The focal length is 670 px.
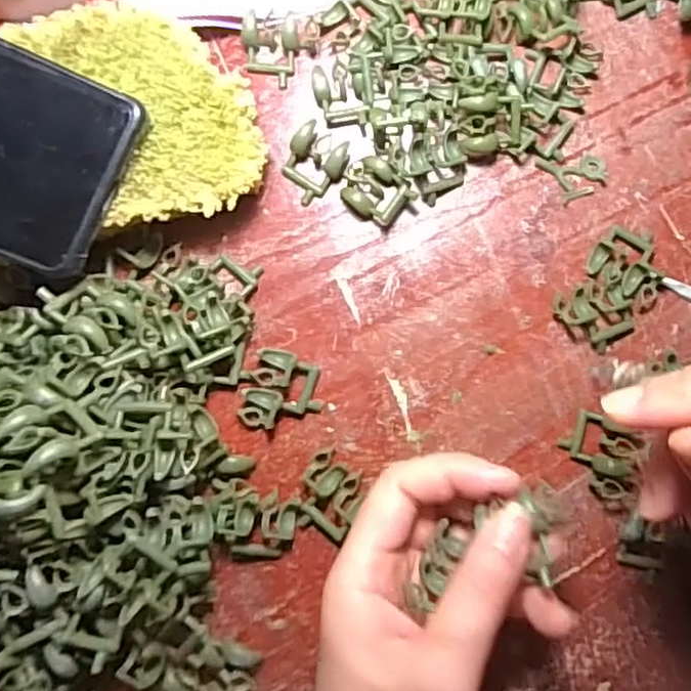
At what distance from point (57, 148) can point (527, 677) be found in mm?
299

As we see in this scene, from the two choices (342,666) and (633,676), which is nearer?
(342,666)

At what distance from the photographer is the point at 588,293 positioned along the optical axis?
0.30 m

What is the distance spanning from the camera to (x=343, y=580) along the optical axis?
0.25 m

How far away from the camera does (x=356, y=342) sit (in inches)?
12.30

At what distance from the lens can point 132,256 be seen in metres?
0.31

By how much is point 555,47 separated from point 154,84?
18.4 cm

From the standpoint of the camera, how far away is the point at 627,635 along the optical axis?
30.9 centimetres

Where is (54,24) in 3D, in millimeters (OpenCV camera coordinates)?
(-119, -135, 277)

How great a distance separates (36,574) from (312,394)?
122 millimetres

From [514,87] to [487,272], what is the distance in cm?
8.7

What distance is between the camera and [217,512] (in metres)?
0.30

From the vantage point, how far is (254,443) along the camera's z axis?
1.046 feet

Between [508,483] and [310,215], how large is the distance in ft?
0.49

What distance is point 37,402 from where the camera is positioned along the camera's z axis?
10.64 inches

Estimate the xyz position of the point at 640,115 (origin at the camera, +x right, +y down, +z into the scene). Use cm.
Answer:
(14.5, -11.3, 29.7)

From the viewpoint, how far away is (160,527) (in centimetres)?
29.0

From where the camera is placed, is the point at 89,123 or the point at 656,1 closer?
the point at 89,123

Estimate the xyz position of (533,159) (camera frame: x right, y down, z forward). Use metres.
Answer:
(0.091, -0.090, 0.301)

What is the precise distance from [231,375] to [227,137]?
105mm

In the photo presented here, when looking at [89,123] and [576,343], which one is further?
[576,343]
